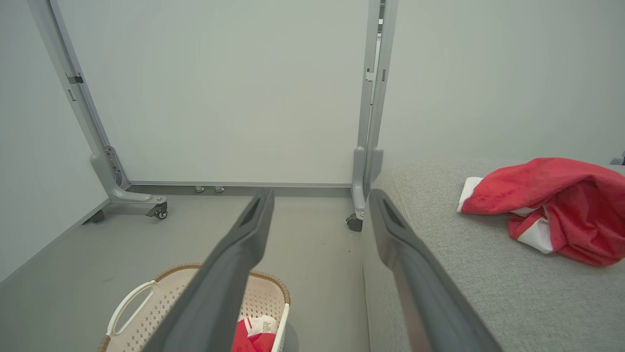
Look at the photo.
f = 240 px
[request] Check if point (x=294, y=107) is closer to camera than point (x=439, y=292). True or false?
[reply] False
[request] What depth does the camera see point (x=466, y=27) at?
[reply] 69.0 centimeters
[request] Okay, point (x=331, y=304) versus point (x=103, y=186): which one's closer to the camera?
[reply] Point (x=331, y=304)
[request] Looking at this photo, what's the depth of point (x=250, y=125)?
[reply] 86.7 centimeters
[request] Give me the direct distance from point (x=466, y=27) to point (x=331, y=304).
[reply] 87.0 centimeters
